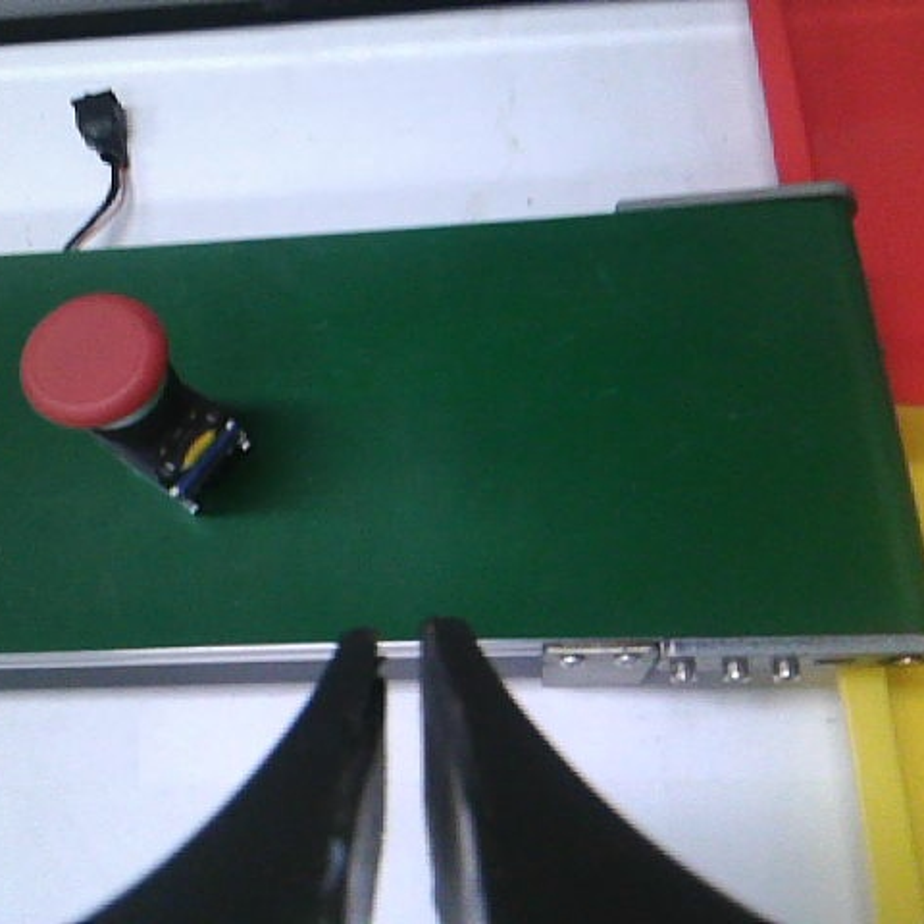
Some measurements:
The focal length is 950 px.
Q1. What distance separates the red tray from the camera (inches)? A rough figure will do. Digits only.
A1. 16

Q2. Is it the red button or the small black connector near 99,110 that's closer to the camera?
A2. red button

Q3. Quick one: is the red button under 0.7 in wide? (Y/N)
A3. N

